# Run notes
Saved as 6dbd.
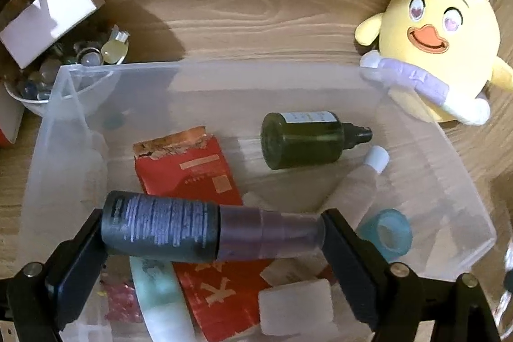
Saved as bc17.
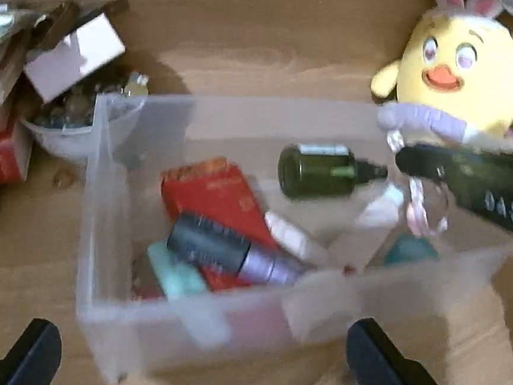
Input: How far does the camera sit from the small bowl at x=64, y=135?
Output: About 243 mm.
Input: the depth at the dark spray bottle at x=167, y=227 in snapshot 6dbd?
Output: About 93 mm.
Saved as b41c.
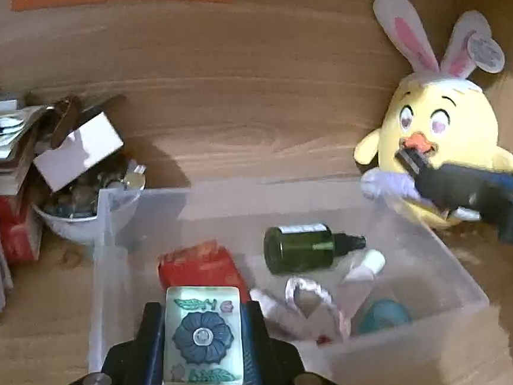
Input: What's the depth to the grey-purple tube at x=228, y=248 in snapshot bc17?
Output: About 202 mm.
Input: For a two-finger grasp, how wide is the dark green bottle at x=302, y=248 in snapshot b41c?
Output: About 41 mm.
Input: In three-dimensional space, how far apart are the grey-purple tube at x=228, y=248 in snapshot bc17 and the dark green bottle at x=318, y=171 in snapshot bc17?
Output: About 101 mm.
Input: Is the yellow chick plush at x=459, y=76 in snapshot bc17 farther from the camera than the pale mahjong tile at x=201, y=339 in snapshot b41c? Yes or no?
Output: Yes.
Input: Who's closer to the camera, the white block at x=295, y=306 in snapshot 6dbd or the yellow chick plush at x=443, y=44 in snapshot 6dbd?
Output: The white block.
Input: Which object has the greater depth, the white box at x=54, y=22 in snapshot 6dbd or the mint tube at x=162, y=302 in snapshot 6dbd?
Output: The white box.
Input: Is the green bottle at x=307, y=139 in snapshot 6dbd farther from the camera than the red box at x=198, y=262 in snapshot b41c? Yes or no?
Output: No.
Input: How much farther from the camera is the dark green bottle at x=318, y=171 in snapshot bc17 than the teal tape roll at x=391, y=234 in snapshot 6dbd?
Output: 91 mm.
